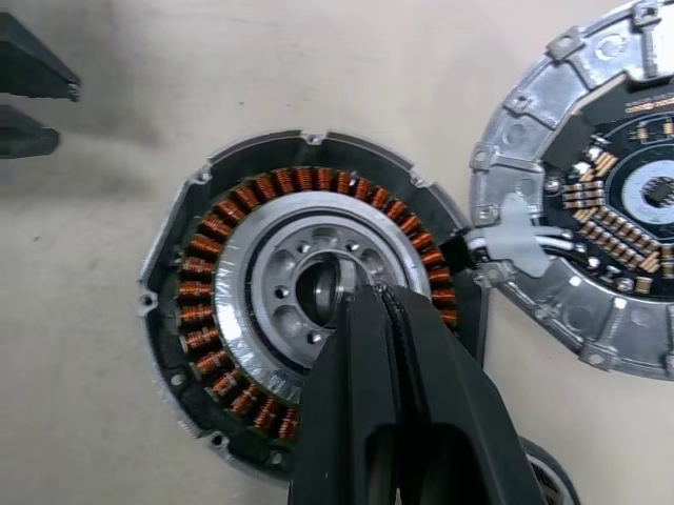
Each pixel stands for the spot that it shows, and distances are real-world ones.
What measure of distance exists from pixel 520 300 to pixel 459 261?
20 mm

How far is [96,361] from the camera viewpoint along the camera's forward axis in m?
0.108

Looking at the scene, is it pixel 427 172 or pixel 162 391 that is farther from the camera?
pixel 427 172

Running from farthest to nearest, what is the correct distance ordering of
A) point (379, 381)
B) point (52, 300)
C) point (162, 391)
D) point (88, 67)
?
point (88, 67), point (52, 300), point (162, 391), point (379, 381)

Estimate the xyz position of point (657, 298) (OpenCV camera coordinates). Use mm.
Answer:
(82, 12, 105)

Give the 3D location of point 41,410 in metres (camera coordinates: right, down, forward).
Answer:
(-0.072, 0.039, 0.101)

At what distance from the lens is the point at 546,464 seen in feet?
0.314

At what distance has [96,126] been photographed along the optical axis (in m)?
0.129

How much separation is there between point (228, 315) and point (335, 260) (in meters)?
0.032

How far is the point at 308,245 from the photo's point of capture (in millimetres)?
113

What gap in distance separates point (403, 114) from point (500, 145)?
2.39 inches

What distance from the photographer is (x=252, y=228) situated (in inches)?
4.33

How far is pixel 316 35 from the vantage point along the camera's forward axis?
0.558ft

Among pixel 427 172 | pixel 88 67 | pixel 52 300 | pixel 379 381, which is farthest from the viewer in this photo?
pixel 427 172

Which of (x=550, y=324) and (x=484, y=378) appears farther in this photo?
(x=550, y=324)

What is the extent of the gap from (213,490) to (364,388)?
0.072m

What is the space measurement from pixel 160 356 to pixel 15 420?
0.043m

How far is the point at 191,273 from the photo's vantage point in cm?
10.2

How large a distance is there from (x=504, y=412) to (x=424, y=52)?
16.9 cm

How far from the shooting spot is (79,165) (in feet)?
0.404

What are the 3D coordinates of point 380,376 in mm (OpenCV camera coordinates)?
(7, 19, 63)

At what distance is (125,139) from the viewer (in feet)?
0.428
